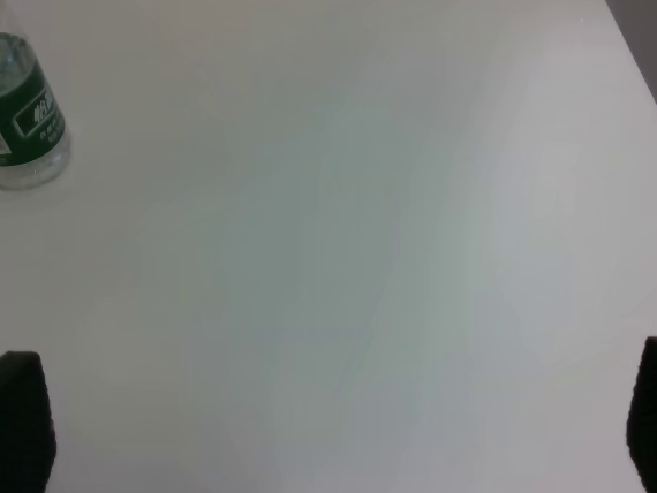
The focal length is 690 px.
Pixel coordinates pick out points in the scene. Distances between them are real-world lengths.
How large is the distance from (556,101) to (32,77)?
0.336 metres

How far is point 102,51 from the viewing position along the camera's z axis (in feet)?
1.698

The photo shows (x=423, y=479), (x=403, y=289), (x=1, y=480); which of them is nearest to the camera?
(x=1, y=480)

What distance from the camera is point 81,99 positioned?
0.485 m

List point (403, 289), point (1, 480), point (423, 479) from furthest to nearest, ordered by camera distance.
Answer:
point (403, 289) → point (423, 479) → point (1, 480)

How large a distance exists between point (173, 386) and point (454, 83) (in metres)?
0.288

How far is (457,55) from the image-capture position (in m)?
0.514

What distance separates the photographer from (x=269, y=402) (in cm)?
35.3

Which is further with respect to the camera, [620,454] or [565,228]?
[565,228]

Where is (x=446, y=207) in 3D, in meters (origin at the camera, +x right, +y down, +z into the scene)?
(0.073, -0.024, 0.429)

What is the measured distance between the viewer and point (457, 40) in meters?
0.524

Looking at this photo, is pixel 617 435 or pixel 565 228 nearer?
pixel 617 435

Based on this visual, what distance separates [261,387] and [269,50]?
0.895 feet

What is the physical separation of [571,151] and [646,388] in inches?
14.36

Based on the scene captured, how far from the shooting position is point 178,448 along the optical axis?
33.9cm

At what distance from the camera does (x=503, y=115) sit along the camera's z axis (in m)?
0.476

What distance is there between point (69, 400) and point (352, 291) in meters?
0.158

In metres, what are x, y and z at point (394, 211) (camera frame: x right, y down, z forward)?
(0.041, -0.022, 0.427)

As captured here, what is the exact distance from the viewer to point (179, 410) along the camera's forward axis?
350 millimetres

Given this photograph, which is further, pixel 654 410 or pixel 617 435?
pixel 617 435

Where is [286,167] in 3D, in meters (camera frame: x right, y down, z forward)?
(-0.027, -0.051, 0.448)

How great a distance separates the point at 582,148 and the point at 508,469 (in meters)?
0.226

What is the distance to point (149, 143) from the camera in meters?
0.461
